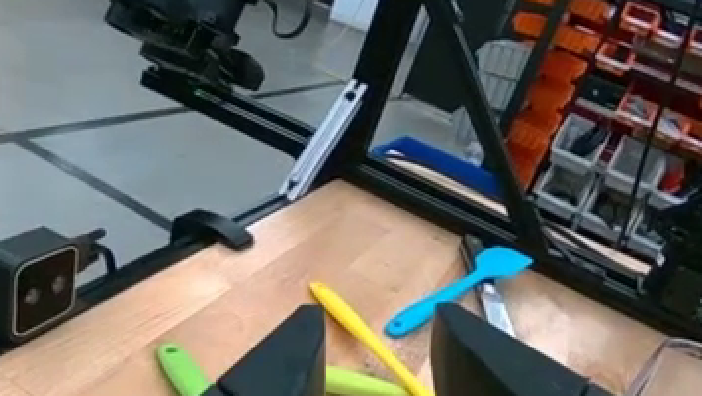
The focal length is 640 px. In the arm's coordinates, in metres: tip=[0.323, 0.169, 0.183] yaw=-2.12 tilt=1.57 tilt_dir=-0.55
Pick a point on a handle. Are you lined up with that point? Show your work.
Handle: pixel (184, 375)
Going straight down, the gripper lands: below the image
Error right in the image ≈ -0.038 m
Error up in the image ≈ 0.198 m
Image right, in the arm's axes = (cos(yaw), sin(yaw)) = (cos(-2.12), sin(-2.12)) = (-0.522, -0.853)
Image up, in the arm's axes = (-sin(yaw), cos(yaw)) = (0.853, -0.522)
Move = error right × image right + error up × image up = -0.038 × (-0.522, -0.853) + 0.198 × (0.853, -0.522) = (0.189, -0.071) m
Target = tip + move = (0.323, 0.169) + (0.189, -0.071) = (0.512, 0.098) m
Length of the move = √(0.189² + (-0.071)²) = 0.202 m
Lined up (within 0.02 m)? 0.202 ≥ 0.02, so no
